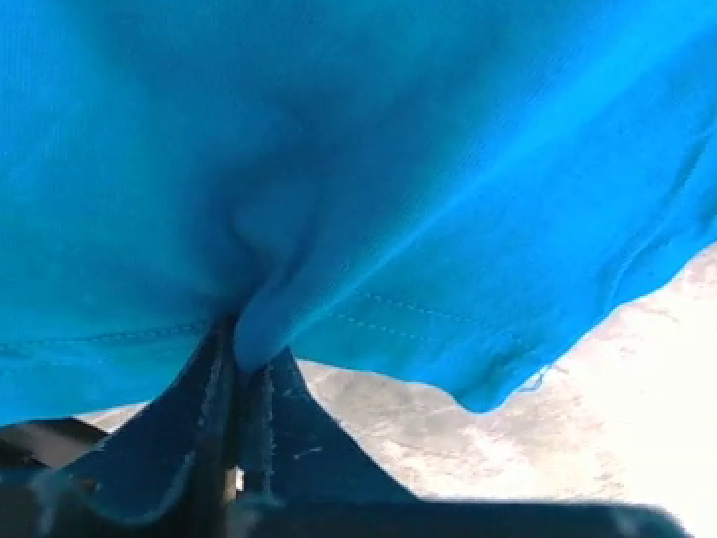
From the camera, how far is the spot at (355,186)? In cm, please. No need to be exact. 12 centimeters
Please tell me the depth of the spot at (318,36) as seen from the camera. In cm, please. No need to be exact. 11 centimeters
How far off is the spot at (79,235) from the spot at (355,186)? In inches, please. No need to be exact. 2 inches
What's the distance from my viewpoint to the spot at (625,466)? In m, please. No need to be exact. 0.22 meters
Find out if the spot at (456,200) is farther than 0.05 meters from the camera yep
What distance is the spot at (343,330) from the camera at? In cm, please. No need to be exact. 15 centimeters
